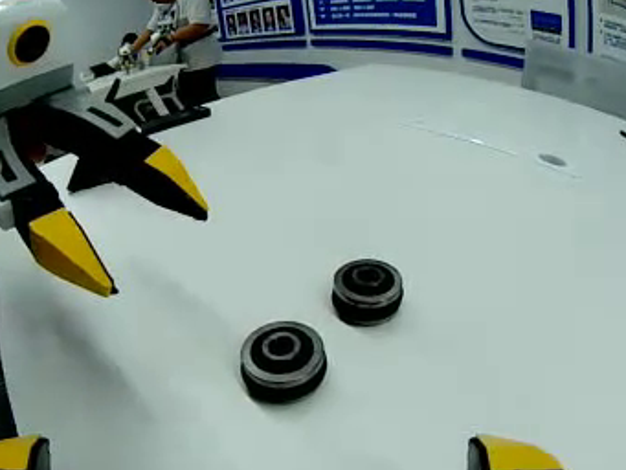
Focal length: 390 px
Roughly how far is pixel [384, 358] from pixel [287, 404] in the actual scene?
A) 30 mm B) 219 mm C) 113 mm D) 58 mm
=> D
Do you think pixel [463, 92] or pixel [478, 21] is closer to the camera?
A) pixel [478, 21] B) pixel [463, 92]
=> B
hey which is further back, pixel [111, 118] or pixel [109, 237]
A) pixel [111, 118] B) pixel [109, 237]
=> B
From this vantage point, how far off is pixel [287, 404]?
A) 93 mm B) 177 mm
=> B
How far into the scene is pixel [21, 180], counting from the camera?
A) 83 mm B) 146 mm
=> B
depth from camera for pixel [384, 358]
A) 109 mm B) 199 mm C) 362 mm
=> B
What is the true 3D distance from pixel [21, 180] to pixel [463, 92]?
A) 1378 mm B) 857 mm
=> B
